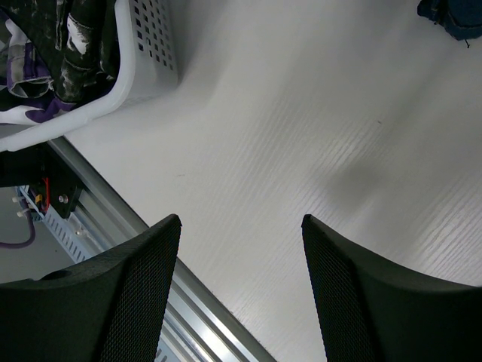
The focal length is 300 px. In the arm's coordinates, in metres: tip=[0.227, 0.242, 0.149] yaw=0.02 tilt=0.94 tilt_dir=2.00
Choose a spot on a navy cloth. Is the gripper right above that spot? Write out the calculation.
Navy cloth: pixel (459, 15)
Where the gripper would land: (315, 194)
Error right in the image: about 0.097 m
Error up in the image: about 0.104 m
Image right, in the arm's axes = (cos(yaw), sin(yaw)) = (cos(0.02), sin(0.02)) = (1.000, 0.020)
Image up, in the arm's axes = (-sin(yaw), cos(yaw)) = (-0.020, 1.000)
Move = error right * image right + error up * image up = 0.097 * (1.000, 0.020) + 0.104 * (-0.020, 1.000) = (0.095, 0.106) m
Target = tip + move = (0.227, 0.242) + (0.095, 0.106) = (0.322, 0.348) m
Distance to move = sqrt(0.095^2 + 0.106^2) = 0.142 m
Lined up (within 0.02 m)? 0.142 >= 0.02, so no
